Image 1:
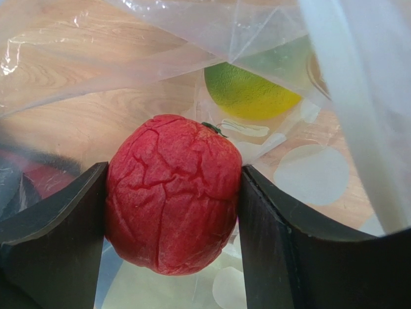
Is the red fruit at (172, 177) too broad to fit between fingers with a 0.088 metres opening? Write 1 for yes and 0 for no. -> 0
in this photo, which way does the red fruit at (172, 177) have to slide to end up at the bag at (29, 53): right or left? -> Left.
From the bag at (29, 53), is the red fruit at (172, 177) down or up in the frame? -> Down.
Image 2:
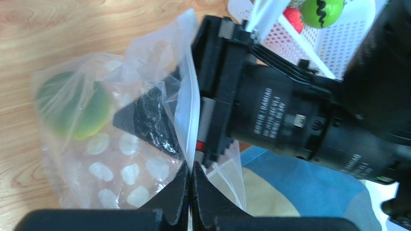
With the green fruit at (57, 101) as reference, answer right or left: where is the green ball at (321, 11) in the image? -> Right.
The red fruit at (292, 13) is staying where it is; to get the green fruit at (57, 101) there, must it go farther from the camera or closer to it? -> Farther.
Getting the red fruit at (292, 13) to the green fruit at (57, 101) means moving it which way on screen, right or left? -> Left.
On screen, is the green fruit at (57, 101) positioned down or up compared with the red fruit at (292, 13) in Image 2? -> Down.
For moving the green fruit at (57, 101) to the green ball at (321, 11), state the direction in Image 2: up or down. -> Up.
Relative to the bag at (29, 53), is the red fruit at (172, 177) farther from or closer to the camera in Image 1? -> Closer.
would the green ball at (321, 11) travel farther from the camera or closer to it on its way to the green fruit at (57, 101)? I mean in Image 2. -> Closer.
